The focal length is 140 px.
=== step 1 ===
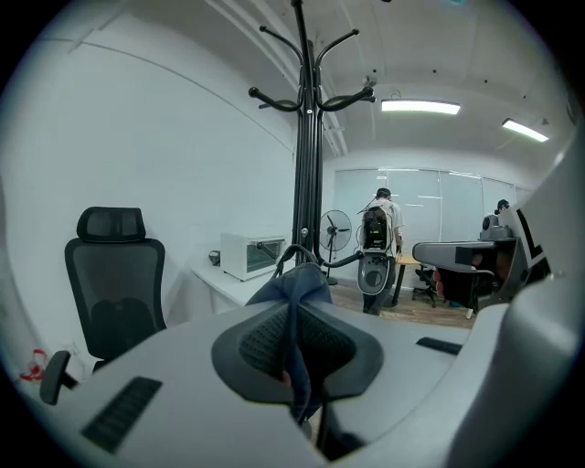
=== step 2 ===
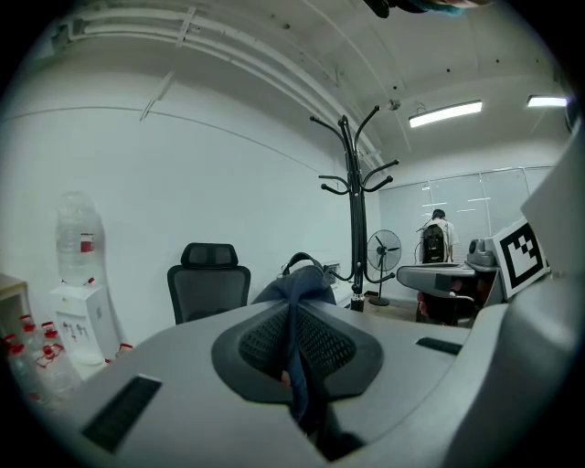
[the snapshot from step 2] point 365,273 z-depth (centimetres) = 46.2
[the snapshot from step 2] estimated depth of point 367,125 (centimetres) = 203.8
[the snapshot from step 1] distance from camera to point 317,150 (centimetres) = 25.2
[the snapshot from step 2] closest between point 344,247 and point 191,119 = point 191,119
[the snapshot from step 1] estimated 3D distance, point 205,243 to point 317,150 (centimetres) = 105.8
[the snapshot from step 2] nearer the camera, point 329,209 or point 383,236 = point 329,209
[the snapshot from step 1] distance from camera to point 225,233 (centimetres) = 84.7
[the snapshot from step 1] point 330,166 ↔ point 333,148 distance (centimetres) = 48.5
